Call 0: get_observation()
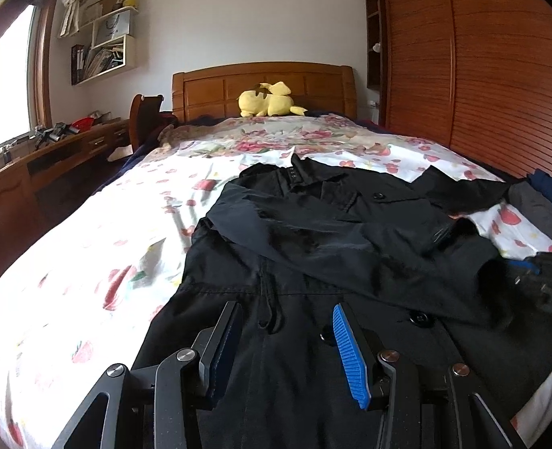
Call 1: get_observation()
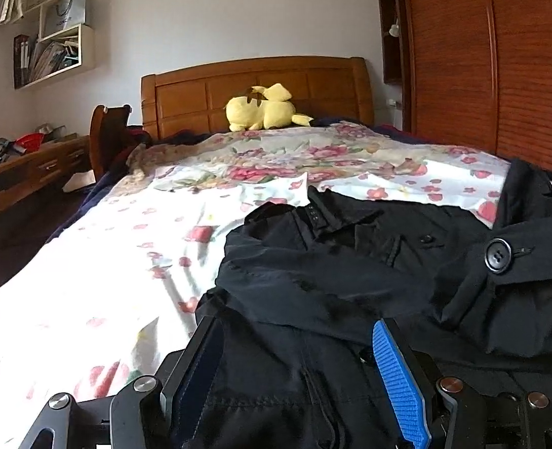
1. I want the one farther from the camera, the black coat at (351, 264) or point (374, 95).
Point (374, 95).
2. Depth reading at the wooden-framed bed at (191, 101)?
68.1 inches.
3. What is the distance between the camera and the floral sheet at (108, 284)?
16.4 inches.
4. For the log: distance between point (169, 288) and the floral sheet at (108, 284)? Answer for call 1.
4.3 inches.
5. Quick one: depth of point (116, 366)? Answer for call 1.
10.1 inches.
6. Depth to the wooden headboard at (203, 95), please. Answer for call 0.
64.9 inches.
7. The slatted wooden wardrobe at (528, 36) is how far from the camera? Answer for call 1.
26.3 inches.
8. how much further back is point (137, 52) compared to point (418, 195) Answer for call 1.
39.3 inches.
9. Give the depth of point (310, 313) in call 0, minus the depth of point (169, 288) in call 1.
-7.2 inches.
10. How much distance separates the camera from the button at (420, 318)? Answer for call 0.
7.6 inches.
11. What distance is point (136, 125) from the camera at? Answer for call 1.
69.1 inches.
